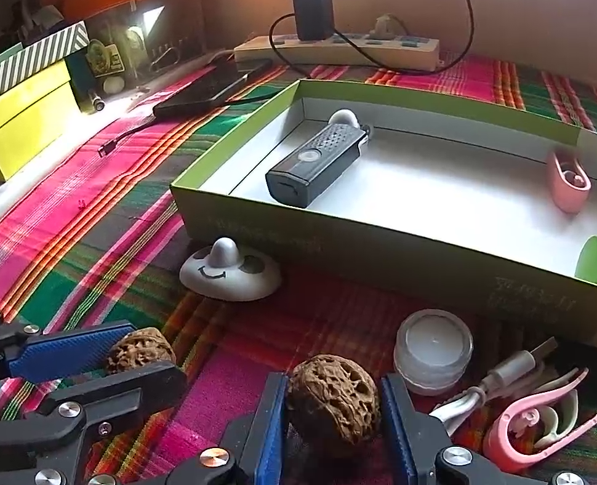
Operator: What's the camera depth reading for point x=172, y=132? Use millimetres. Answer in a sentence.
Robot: Point x=172, y=132 sits about 319 mm away.
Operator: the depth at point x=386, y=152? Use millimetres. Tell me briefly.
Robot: Roughly 239 mm.
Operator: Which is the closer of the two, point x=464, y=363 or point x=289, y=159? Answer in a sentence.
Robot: I'd say point x=464, y=363.
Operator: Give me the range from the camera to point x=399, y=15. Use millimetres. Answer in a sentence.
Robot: It's 451 mm away.
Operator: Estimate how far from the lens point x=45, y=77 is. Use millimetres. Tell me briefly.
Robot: Roughly 365 mm from the viewpoint.
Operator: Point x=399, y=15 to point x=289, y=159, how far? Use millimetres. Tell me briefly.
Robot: Somewhere around 398 mm.
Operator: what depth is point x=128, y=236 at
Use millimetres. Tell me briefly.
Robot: Approximately 217 mm.
